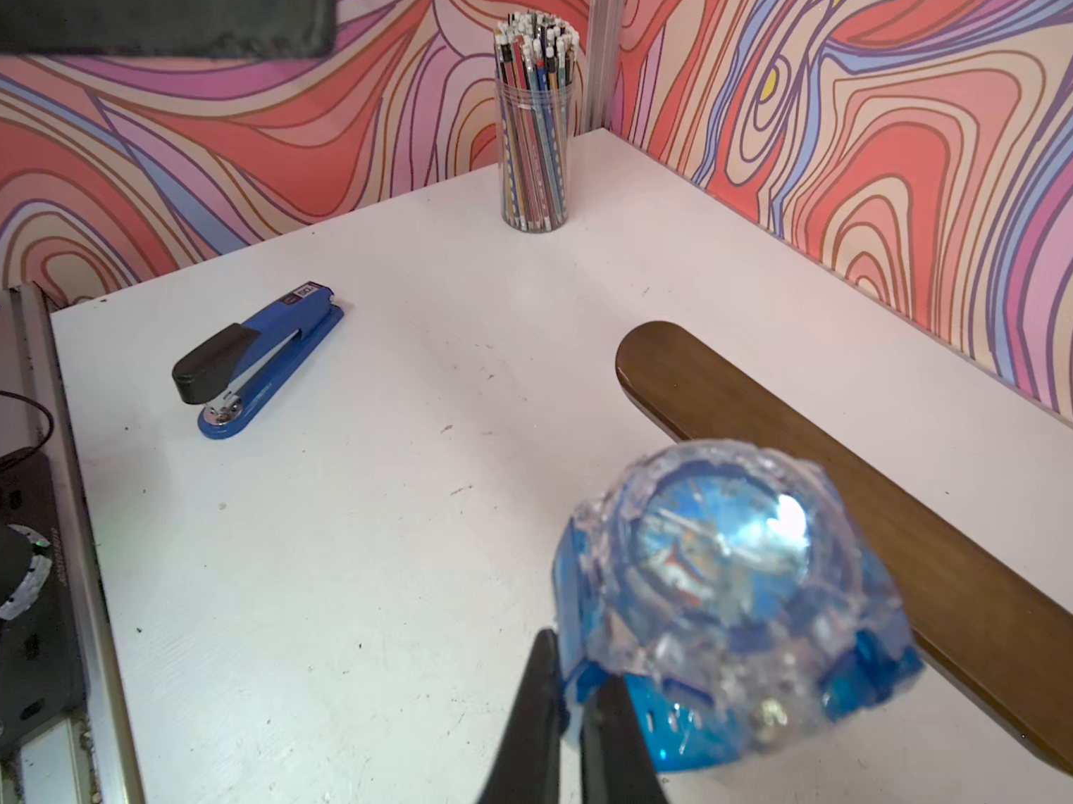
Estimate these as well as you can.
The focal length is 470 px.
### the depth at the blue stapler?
roughly 36.9 cm

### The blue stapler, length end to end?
roughly 14.1 cm

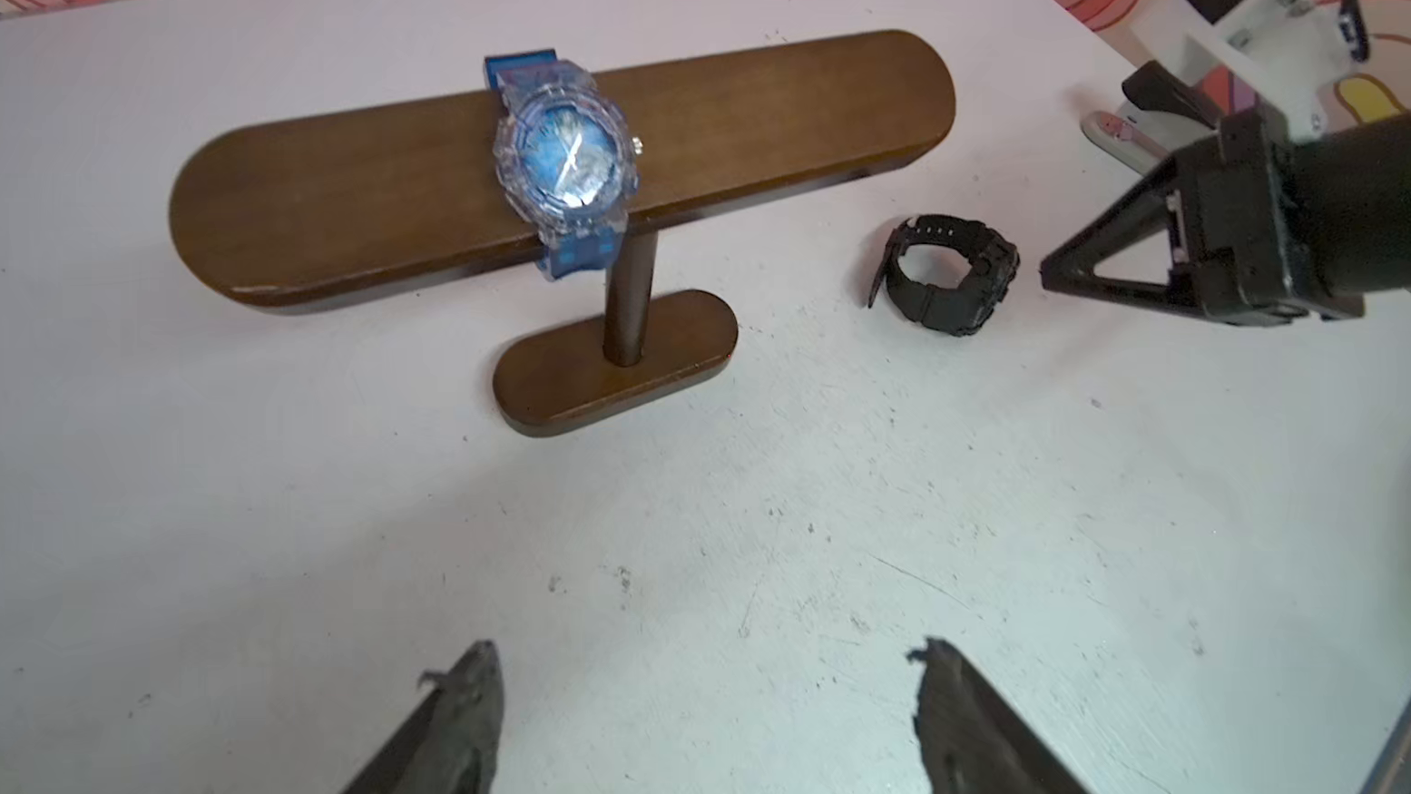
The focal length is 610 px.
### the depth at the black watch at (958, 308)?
roughly 33.9 cm

